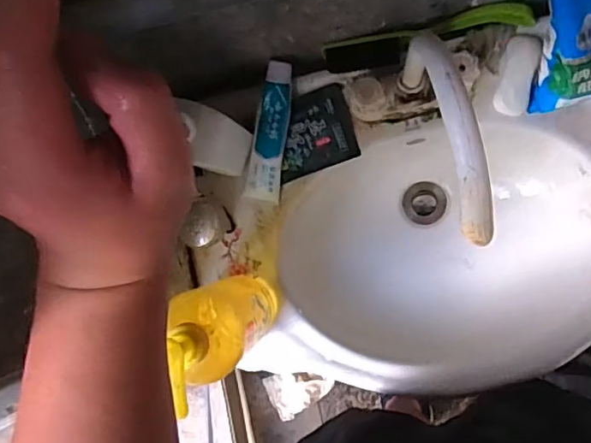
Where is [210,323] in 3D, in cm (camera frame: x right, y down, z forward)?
(-7.2, 8.7, 48.7)

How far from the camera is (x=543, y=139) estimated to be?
65.8 centimetres

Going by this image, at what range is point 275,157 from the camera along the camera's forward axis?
67.4 cm

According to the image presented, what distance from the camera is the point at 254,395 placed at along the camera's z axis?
140.0 cm

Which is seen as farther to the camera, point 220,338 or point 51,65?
point 220,338

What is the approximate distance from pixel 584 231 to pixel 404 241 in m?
0.23

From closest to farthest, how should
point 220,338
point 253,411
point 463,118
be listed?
point 463,118 < point 220,338 < point 253,411

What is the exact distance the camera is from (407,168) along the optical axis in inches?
29.99

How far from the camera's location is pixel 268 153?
0.67 meters

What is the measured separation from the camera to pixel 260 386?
54.86 inches

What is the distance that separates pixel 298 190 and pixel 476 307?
0.936 ft

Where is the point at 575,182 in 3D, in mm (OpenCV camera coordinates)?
(332, -46, 664)

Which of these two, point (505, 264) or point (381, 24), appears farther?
point (505, 264)

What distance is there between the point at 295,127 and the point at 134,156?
1.540 feet

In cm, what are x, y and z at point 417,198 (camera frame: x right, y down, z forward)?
(16.7, -3.1, 77.4)

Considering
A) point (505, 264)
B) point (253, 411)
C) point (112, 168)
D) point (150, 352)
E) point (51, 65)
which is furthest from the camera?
point (253, 411)

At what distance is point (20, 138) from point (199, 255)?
1.662 ft

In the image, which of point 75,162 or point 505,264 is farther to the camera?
point 505,264

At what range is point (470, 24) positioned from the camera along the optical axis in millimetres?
623

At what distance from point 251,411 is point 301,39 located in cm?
103.3

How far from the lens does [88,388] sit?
10.42 inches

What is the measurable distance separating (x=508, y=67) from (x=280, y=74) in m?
0.26

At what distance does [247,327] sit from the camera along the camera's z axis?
531 mm
